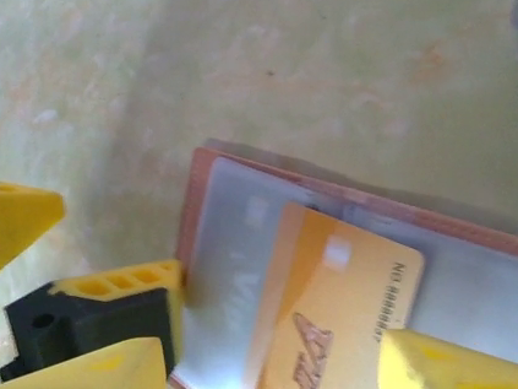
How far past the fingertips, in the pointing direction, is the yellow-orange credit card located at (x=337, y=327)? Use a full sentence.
To be level with the yellow-orange credit card located at (x=337, y=327), the gripper must still advance 5.8cm.

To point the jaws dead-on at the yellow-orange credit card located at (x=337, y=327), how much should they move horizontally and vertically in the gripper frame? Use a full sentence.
To line the gripper up with the yellow-orange credit card located at (x=337, y=327) in its own frame, it should move 2.4cm right and 4.6cm down.

